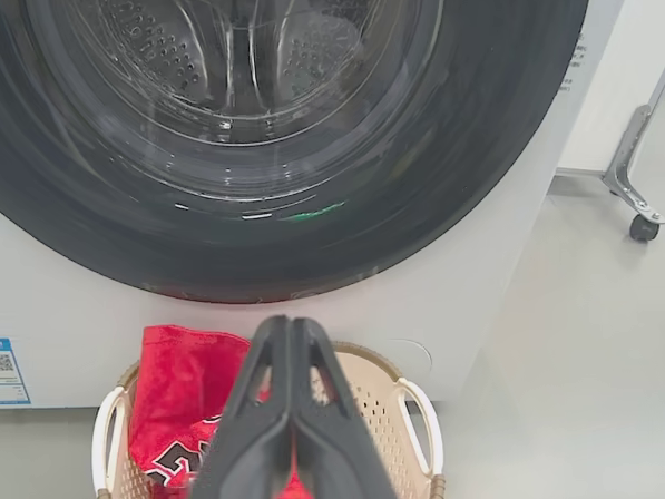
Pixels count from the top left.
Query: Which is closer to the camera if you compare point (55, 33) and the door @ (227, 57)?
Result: Point (55, 33) is nearer.
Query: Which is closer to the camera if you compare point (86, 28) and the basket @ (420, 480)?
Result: Point (86, 28) is nearer.
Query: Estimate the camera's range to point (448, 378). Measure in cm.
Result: Close to 66.4 centimetres.
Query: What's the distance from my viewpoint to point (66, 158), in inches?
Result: 15.4 inches.
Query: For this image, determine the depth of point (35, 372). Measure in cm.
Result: Somewhere near 54.8 centimetres.
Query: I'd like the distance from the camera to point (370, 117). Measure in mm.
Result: 457 millimetres.
